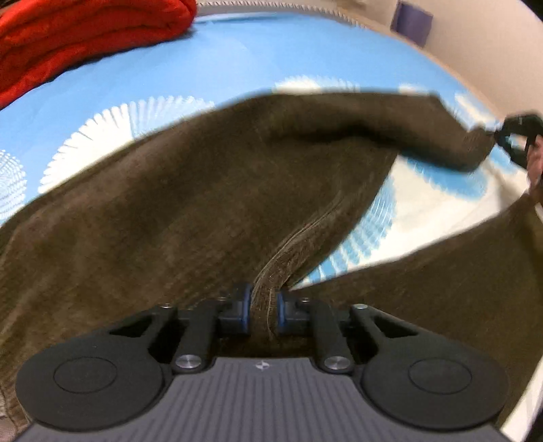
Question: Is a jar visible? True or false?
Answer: false

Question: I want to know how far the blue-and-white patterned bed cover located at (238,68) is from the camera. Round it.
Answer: 38 centimetres

